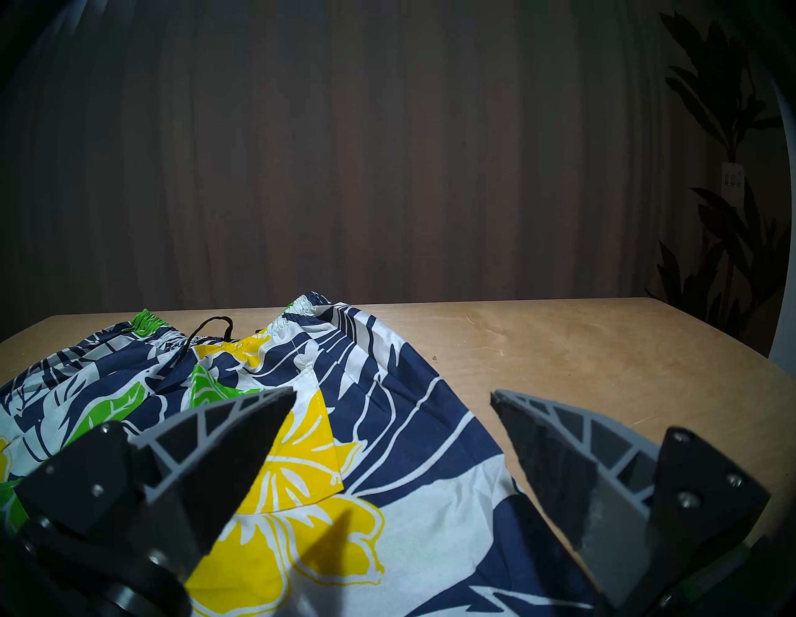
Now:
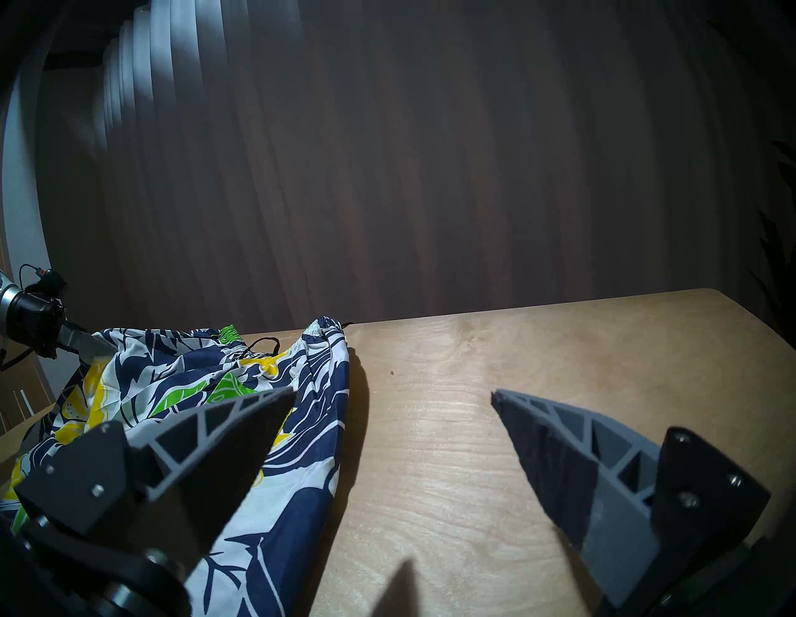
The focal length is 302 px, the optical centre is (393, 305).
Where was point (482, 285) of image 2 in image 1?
[410, 277]
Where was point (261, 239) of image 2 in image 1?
[153, 200]
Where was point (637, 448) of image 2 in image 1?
on the gripper
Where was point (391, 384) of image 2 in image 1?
[442, 364]
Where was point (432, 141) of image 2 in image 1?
[380, 125]
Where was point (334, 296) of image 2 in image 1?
[242, 277]
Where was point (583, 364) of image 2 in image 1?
[605, 340]
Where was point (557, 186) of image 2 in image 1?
[490, 193]
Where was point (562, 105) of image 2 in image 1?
[507, 120]
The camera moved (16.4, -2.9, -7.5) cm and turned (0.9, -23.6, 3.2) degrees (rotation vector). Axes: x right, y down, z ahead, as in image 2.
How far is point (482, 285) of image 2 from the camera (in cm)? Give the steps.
In image 1: (410, 277)
Lens distortion: small
Corrected for the turn = (410, 277) rotated by (-0.9, 23.6, -3.2) degrees = (544, 274)
Shift in x = 544 - 482 = 62 px
Pixels from centre = 544 - 393 = 151 px
Depth = (focal length * move right - pixels from centre * move ahead) / shift = (302 * 16.4 - 151 * (-7.5)) / 62 = (4952.8 - (-1132.5)) / 62 = 6085.3 / 62 = 98.2 cm
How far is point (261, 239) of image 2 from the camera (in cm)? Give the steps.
In image 1: (153, 200)
Lens distortion: too large to triangulate
Depth ~ 129.6 cm
